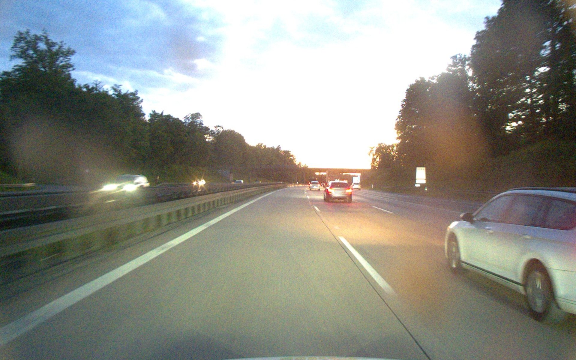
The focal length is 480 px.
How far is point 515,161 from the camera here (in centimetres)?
4877

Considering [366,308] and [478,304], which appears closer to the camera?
[366,308]

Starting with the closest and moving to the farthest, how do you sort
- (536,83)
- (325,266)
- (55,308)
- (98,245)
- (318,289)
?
(55,308)
(318,289)
(325,266)
(98,245)
(536,83)

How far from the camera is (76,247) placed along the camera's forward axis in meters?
9.28

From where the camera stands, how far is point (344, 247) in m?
10.8

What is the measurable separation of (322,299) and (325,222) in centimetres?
1116

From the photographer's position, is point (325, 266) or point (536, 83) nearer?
point (325, 266)

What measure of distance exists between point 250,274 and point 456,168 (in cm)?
6068

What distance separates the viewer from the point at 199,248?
1051cm

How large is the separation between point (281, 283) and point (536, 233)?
343cm

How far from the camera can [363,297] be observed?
6.29 m

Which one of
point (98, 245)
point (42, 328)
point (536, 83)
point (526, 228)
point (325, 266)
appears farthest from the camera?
point (536, 83)

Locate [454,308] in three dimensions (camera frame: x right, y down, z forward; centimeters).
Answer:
(195, 151, 583)

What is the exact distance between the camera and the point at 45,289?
6554 millimetres

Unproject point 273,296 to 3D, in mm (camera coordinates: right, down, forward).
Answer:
(-250, 1478, 6282)

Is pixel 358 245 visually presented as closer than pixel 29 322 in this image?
No

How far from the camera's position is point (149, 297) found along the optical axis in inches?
242

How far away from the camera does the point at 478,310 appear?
5.76 meters

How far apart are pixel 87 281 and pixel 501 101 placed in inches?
2295

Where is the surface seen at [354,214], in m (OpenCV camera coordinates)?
(2.82, 1.60, 21.95)

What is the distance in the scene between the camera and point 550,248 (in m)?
5.27

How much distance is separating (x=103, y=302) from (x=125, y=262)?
114 inches

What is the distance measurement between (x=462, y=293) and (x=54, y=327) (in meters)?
5.03
